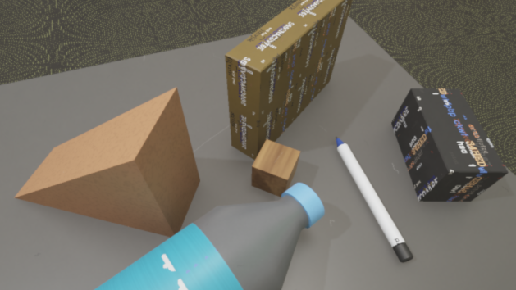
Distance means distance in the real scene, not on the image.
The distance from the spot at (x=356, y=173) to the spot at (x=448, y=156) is 6.8 centimetres.
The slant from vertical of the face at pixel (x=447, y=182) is 0°.
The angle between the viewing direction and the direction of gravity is 38°.
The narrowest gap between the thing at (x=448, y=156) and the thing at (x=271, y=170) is 10.2 centimetres.
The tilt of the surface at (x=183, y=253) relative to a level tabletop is 18°.
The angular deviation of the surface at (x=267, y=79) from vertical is 0°.
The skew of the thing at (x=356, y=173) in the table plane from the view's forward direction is 19°.
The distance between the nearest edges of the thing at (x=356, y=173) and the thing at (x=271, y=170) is 4.5 centimetres.
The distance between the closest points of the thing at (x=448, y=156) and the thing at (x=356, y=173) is 3.5 centimetres.
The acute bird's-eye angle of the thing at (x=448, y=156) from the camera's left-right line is 90°.
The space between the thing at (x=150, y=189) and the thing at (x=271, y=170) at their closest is 4.5 centimetres.
